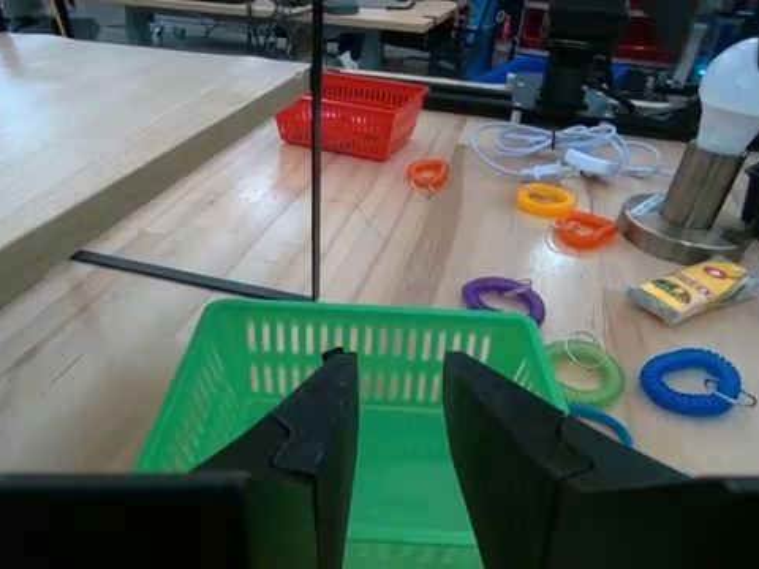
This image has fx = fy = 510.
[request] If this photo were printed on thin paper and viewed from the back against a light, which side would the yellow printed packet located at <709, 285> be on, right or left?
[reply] left
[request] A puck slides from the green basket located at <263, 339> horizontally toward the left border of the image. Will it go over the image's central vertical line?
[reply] no
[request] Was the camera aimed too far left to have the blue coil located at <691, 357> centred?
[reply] yes
